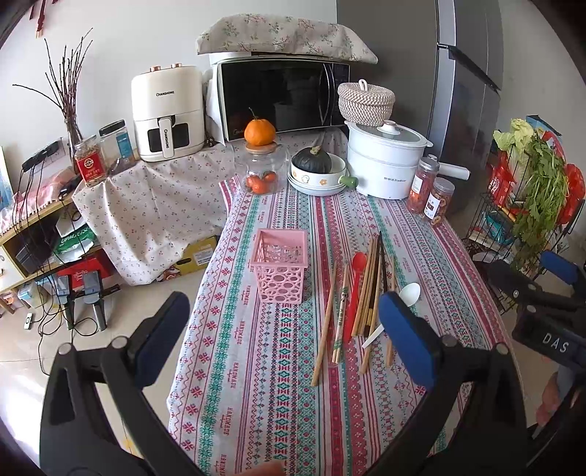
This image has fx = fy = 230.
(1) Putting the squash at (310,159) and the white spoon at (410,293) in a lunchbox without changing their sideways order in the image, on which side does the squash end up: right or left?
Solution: Left.
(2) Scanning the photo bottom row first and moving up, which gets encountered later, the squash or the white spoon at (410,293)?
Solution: The squash.
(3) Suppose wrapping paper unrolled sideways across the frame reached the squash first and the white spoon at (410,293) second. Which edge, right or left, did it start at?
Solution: Left.
